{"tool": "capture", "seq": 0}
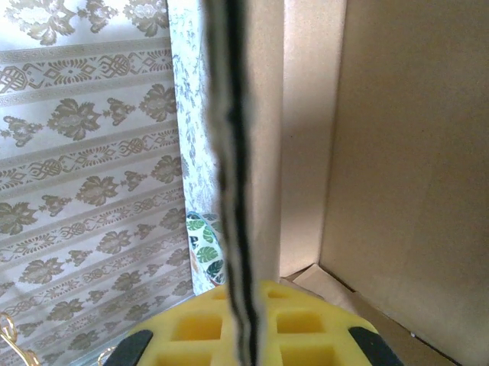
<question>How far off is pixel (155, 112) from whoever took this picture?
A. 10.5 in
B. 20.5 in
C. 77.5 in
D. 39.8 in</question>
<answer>B</answer>
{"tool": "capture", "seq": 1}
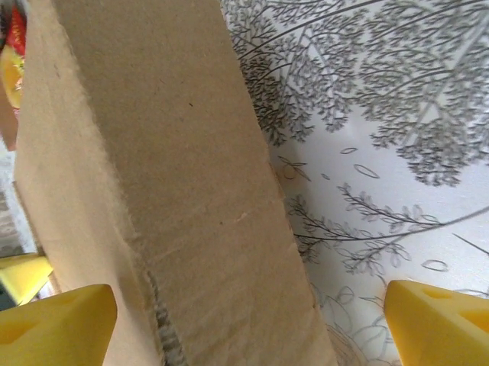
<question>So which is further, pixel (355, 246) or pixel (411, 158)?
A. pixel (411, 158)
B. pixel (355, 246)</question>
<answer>B</answer>
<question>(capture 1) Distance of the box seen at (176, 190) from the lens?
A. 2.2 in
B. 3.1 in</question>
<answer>B</answer>
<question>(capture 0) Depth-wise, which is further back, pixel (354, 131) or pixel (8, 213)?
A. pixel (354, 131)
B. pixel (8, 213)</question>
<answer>B</answer>
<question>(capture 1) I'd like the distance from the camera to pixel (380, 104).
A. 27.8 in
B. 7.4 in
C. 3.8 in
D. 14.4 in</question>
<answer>C</answer>
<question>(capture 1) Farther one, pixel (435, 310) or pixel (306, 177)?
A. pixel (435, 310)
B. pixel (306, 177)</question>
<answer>B</answer>
